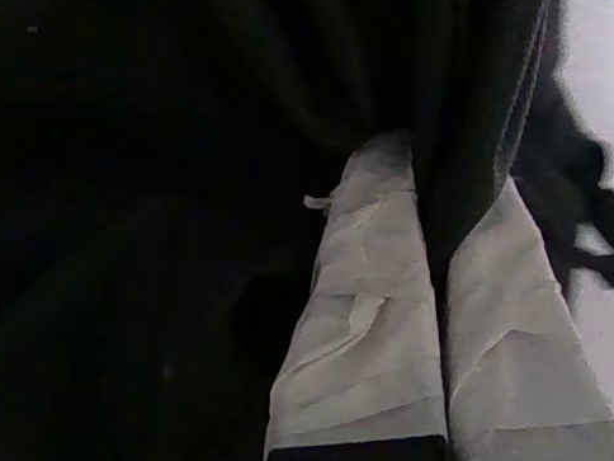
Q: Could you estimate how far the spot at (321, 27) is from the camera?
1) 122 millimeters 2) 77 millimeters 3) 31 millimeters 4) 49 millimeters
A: 1
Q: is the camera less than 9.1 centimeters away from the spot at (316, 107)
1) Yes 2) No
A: 2
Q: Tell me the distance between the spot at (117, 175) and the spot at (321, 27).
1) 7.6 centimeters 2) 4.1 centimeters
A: 2
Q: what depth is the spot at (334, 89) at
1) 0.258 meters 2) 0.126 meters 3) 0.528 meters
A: 2
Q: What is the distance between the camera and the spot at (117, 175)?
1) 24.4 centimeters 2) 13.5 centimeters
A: 2
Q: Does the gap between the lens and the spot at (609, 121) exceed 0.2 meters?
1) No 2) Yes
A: 2
